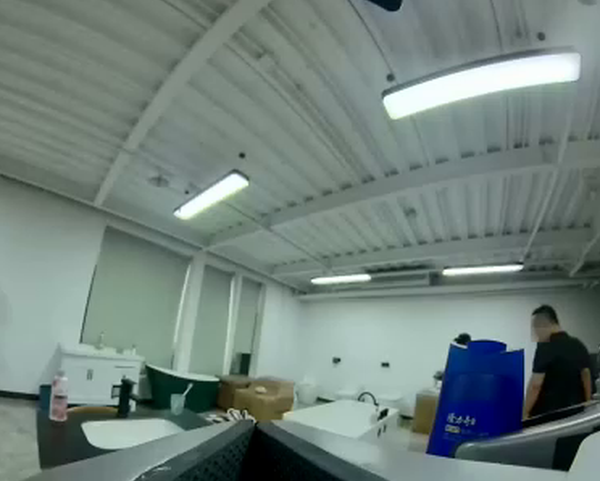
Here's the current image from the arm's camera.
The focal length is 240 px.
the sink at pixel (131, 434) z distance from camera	2.0 feet
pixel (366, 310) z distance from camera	16.8 feet
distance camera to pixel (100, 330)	7.9 feet
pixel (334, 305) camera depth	18.1 feet
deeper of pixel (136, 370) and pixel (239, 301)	pixel (239, 301)
